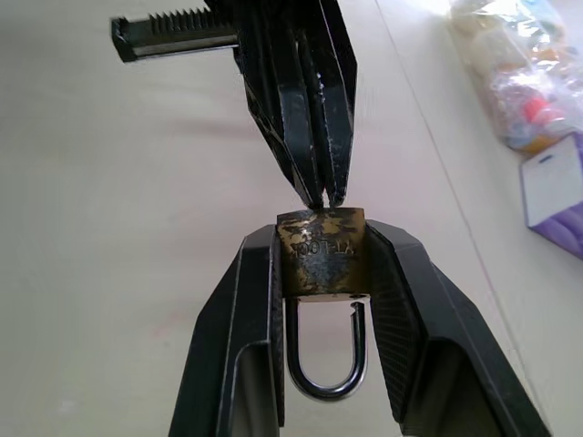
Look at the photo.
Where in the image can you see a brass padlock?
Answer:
(321, 254)
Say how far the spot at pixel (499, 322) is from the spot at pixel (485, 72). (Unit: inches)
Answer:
approx. 11.5 in
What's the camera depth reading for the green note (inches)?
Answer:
I'd need a view that shows the green note, and this one doesn't.
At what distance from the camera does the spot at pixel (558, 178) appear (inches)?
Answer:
approx. 12.8 in
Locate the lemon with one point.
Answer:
I can't answer that: there isn't a lemon in the photo.
